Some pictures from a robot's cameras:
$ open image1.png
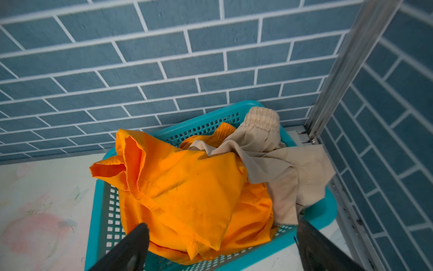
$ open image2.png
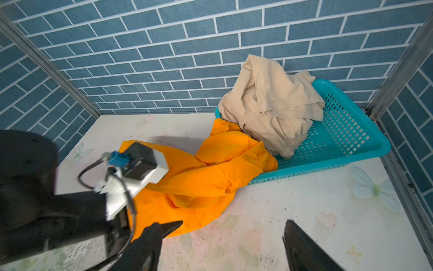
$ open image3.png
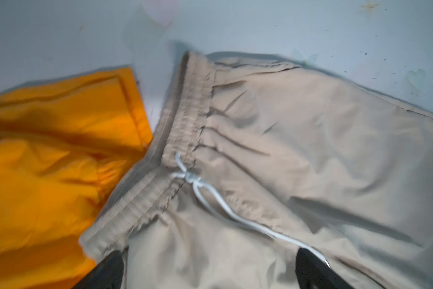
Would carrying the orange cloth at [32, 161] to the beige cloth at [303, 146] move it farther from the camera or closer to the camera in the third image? farther
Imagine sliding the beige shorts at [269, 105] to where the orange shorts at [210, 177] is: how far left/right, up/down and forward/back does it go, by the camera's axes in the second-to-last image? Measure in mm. left: 139 mm, down: 147 mm, back: 84 mm
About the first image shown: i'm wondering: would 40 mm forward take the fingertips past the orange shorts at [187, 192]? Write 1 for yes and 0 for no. 0
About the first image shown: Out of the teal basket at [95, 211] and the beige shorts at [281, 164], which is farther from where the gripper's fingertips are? the teal basket
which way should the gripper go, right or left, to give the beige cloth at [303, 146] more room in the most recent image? left
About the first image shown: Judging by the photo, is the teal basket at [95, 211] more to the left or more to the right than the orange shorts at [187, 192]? left
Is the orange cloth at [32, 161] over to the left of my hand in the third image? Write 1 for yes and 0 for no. 1
